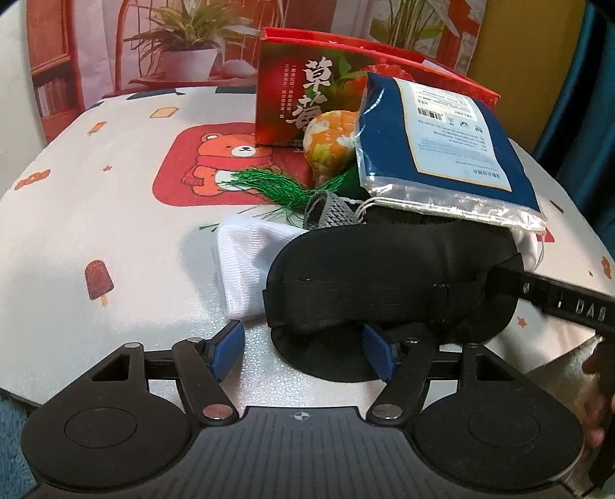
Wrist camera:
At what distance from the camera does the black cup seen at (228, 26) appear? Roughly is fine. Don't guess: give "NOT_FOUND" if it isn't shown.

NOT_FOUND

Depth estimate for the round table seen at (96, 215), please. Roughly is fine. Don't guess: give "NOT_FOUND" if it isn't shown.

Around 21 centimeters.

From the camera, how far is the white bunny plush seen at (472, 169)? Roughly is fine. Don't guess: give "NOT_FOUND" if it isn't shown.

NOT_FOUND

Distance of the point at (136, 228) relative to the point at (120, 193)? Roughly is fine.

Around 6 centimeters.

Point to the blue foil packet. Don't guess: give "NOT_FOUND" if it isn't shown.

(442, 146)

